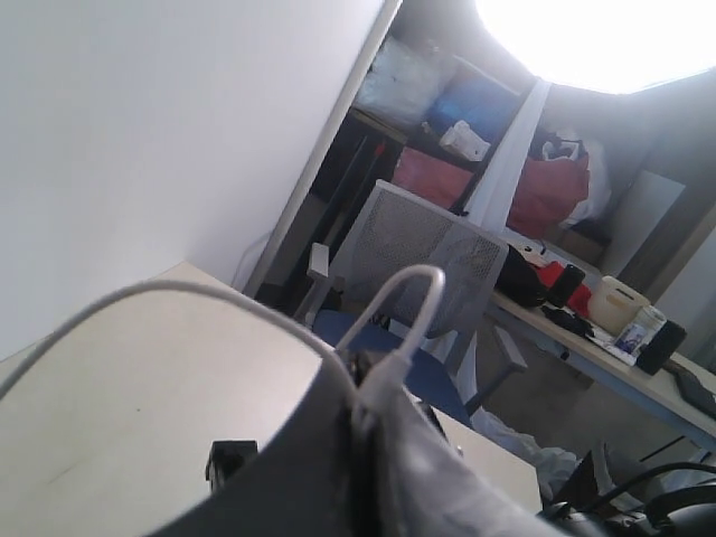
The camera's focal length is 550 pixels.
Question: how far is the spot at (388,384) from the spot at (212,228) in real life
(a) 0.9 m
(b) 1.8 m
Answer: a

Question: What is the distance between the camera and the spot at (388,384)? No need to be exact.
Answer: 0.1 m

Question: Checking: how far is the spot at (212,228) from my camera right now?
(a) 1.0 m
(b) 3.8 m
(c) 2.0 m
Answer: a

Question: Which has more distance from the camera: the spot at (696,105) or the spot at (518,383)?
(a) the spot at (696,105)
(b) the spot at (518,383)
Answer: a

Question: Tell which is farther away: the spot at (500,27) or the spot at (242,100).
(a) the spot at (500,27)
(b) the spot at (242,100)
Answer: a

Question: Measure how far the spot at (668,235) and the spot at (518,383) are from each other.
(a) 1.4 m
(b) 2.9 m
Answer: a

